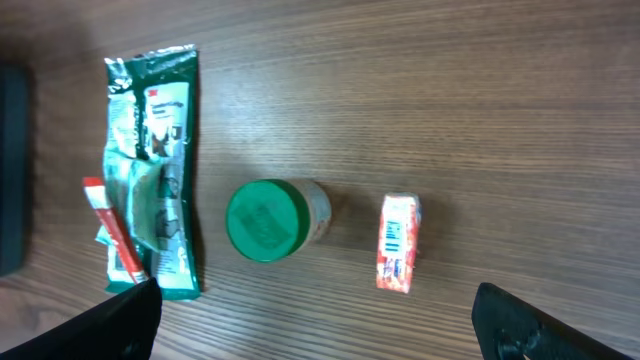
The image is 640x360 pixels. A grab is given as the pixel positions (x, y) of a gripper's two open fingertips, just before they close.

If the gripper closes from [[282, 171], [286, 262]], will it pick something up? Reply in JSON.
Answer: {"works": true}

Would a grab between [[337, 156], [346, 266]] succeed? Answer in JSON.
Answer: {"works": false, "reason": "misses"}

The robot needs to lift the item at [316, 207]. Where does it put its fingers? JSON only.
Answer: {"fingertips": [[266, 169], [291, 265]]}

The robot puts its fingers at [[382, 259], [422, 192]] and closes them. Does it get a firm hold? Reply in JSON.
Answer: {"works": false, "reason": "finger_hits_object"}

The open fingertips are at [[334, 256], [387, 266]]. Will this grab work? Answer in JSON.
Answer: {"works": false, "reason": "finger_hits_object"}

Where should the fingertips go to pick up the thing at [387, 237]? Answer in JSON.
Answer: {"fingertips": [[370, 230], [432, 241]]}

